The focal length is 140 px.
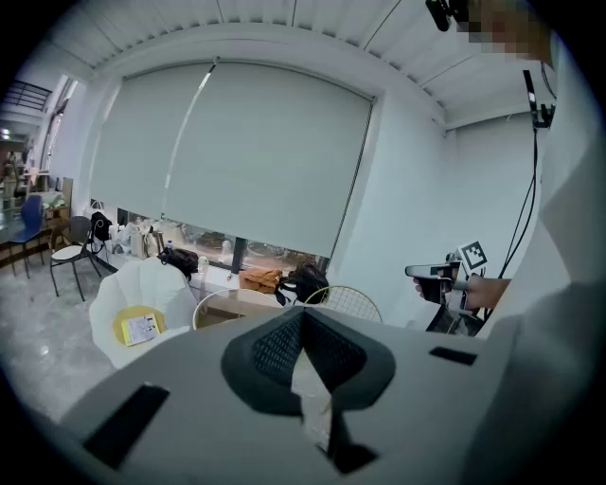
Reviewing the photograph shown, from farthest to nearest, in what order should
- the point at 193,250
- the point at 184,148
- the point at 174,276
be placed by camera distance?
the point at 193,250 > the point at 184,148 > the point at 174,276

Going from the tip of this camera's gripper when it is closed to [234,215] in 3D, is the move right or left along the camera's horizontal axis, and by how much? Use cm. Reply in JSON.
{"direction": "left", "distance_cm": 60.0}

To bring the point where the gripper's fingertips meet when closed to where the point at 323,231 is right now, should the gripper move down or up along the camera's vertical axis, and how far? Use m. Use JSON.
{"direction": "up", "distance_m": 0.135}

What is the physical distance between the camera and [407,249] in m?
1.15

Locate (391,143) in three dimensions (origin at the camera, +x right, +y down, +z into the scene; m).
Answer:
(0.778, -0.849, 0.990)

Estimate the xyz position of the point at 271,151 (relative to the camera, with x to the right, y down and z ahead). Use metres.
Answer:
(-0.267, -0.766, 1.094)

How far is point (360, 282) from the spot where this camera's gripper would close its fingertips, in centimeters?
123.2

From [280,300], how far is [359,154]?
153.9 cm

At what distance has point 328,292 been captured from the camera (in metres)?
1.24

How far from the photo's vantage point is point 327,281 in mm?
1301

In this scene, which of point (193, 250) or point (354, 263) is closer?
point (354, 263)

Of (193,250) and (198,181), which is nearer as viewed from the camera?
(198,181)

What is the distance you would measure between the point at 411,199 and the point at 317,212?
2.856ft

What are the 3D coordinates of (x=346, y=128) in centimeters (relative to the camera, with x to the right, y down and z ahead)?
(41.9, -107.8, 113.6)

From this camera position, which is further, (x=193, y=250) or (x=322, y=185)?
(x=193, y=250)

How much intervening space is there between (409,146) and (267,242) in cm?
159.1

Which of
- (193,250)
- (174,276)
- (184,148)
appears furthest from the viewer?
(193,250)

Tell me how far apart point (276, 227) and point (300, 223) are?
0.727 ft

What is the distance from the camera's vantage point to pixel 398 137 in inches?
38.52

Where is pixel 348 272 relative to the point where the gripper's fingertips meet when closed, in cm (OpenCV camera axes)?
(38.6, 21.8, 105.5)

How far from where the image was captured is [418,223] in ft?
3.68

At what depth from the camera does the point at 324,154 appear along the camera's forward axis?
1.17m

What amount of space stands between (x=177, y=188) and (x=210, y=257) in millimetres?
781

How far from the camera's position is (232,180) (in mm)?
1101

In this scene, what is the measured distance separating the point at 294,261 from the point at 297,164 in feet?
3.49

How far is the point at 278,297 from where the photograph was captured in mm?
1196

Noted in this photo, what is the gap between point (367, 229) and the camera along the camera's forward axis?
111.2 cm
